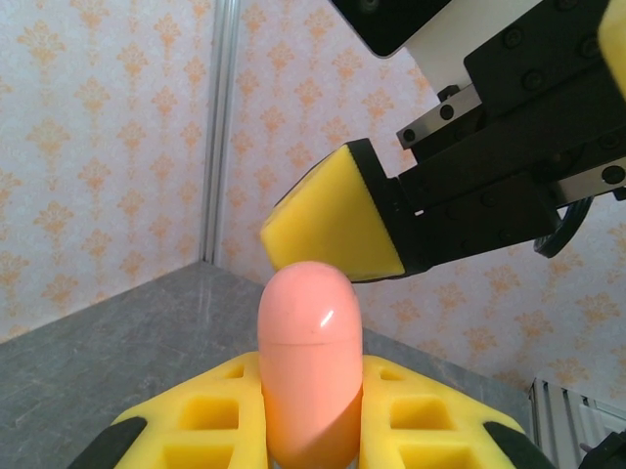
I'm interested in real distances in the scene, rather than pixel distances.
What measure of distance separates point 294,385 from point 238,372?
0.062 ft

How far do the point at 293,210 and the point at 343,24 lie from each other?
67.0cm

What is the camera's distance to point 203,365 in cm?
57.0

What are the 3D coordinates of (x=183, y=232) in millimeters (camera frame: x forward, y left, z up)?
(863, 280, 7)

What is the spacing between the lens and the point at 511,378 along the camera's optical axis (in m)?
0.69

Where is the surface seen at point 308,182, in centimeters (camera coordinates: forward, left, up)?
(13.7, 0.0, 1.9)

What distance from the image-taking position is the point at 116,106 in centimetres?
63.3

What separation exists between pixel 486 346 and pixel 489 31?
0.68m

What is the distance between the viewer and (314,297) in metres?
0.07

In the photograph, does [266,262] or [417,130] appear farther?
[266,262]

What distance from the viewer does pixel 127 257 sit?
2.441 feet

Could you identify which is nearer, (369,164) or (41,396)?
(369,164)

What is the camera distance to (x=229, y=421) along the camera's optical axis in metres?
0.07

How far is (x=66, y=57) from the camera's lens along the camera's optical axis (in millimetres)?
543

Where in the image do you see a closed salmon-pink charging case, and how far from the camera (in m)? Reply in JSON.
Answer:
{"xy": [308, 362], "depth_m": 0.069}

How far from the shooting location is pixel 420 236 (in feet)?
0.52

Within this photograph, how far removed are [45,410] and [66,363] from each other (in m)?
0.08

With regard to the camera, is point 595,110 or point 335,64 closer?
point 595,110
